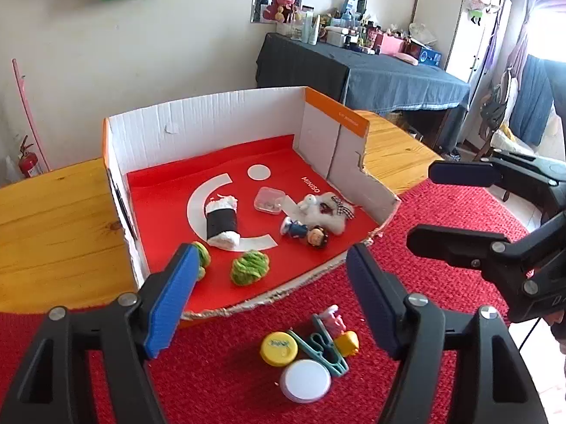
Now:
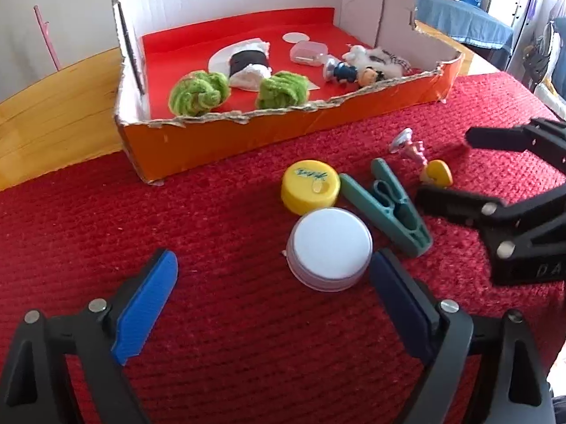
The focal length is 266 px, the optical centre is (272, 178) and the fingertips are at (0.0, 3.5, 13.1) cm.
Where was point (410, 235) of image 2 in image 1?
[333, 367]
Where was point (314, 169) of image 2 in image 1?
[280, 339]
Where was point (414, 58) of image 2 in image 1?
[359, 197]
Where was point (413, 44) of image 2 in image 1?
[359, 184]
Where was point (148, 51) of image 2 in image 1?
[133, 186]
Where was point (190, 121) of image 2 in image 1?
[195, 317]
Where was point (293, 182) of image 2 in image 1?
[269, 351]
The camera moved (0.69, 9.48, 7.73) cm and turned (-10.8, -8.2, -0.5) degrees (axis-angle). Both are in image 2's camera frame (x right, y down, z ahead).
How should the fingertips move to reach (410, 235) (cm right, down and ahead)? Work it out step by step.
Same point in image 1: (333, 367)
Lens distortion: too large to triangulate
Depth by eye ~ 11.9 cm
Right of the camera ~ 7.0 cm
Down from the camera ~ 2.9 cm
From the fingertips = (right, down, depth) - fingertips = (7.0, 2.9, 11.9) - (0.0, 3.5, 13.1) = (7.0, -0.6, -1.2) cm
Between the fingers? no
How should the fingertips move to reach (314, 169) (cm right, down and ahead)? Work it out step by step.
Same point in image 1: (280, 339)
Lens distortion: too large to triangulate
Depth by eye ~ 14.4 cm
Right of the camera = (x - centre x) * depth / focal length = (314 - 272) * 14.4 / 266 = 2.3 cm
Down from the camera = (y - centre y) * depth / focal length = (169 - 178) * 14.4 / 266 = -0.5 cm
From the fingertips = (right, down, depth) - fingertips = (2.3, -0.5, 14.4) - (0.0, 3.5, 13.1) = (2.3, -4.0, 1.3) cm
Between the fingers? no
